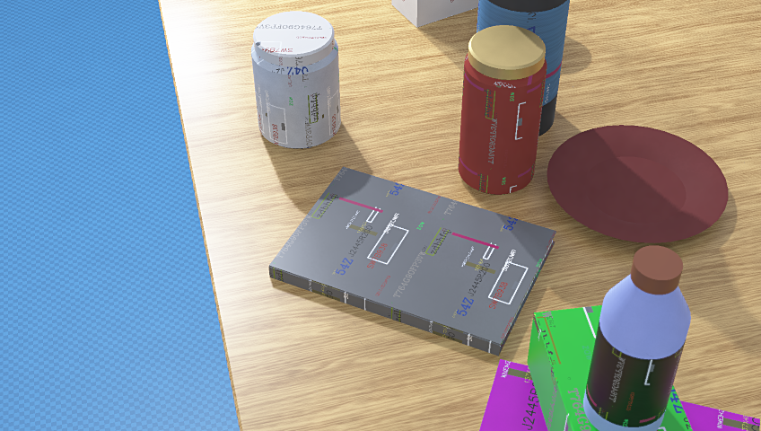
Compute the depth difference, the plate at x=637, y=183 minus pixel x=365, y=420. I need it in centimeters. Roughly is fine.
The plate at x=637, y=183 is 20 centimeters farther back.
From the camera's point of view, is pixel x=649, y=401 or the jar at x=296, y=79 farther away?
The jar at x=296, y=79 is more distant.
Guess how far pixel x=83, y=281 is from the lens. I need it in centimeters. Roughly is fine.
The depth is 207 centimeters.
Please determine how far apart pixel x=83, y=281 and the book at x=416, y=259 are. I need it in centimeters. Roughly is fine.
I get 124 centimeters.
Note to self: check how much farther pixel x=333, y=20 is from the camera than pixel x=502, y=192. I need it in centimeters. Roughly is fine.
Depth difference is 24 centimeters.
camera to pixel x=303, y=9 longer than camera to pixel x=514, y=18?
yep
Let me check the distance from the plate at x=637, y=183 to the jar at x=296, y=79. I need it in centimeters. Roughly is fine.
Around 35 centimeters, point to point.
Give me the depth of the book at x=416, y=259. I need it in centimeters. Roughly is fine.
The book at x=416, y=259 sits about 99 centimeters away.
